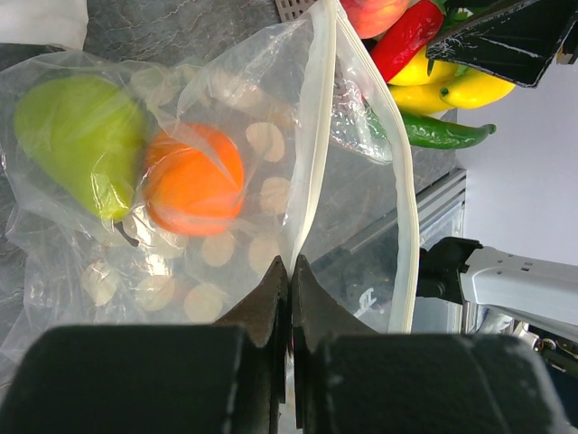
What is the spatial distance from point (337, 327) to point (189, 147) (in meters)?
0.178

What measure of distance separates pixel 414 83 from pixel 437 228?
0.438 metres

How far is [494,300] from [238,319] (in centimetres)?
44.0

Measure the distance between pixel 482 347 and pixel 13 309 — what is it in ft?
1.039

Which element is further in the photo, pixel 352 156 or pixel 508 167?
pixel 508 167

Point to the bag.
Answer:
(226,108)

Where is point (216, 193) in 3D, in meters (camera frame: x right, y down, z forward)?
(-0.051, -0.017, 0.231)

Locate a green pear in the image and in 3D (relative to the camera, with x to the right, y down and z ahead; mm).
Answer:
[77, 131], at (-129, -51, 208)

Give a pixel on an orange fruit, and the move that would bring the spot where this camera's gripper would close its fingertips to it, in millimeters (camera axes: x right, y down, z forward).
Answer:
(194,185), offset (-61, -39, 75)

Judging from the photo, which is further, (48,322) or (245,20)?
(245,20)

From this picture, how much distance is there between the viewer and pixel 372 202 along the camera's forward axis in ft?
1.745

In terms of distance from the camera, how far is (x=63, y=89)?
212 millimetres

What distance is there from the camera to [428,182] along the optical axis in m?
0.642

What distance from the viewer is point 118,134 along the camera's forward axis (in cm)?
21.7

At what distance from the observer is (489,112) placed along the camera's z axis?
0.654 m

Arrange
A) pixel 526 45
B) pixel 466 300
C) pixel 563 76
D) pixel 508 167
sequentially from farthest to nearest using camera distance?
pixel 508 167
pixel 563 76
pixel 466 300
pixel 526 45

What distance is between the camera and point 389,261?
591 millimetres

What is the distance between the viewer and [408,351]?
0.032m

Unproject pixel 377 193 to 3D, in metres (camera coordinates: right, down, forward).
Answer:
(0.127, -0.038, 0.536)

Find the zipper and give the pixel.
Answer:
(319, 137)

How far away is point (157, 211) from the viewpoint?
8.92 inches
